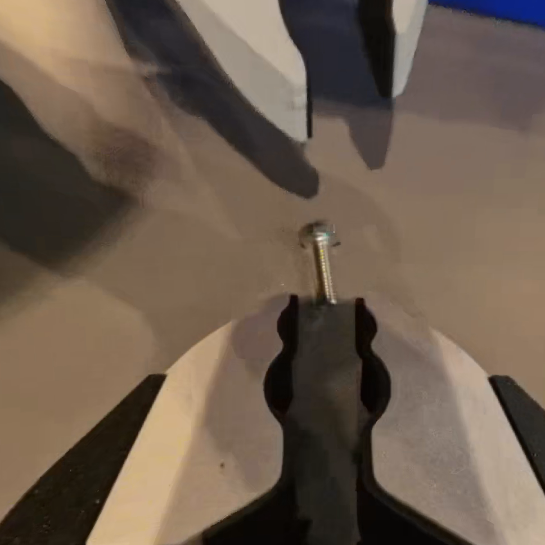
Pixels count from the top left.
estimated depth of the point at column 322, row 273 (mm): 167
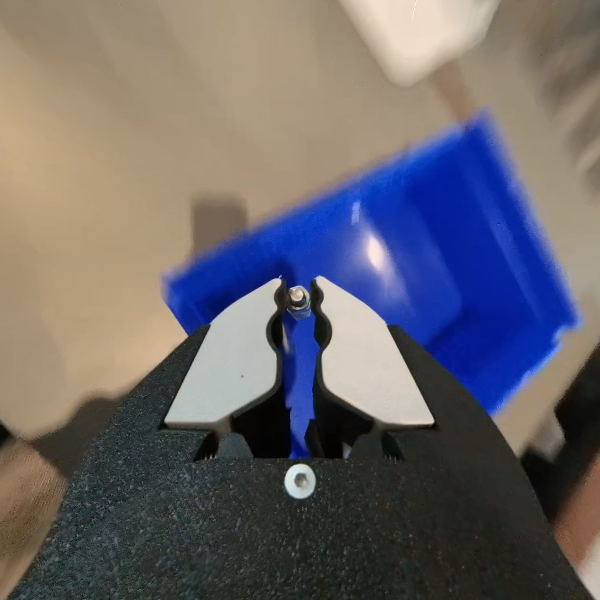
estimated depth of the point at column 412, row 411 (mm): 64
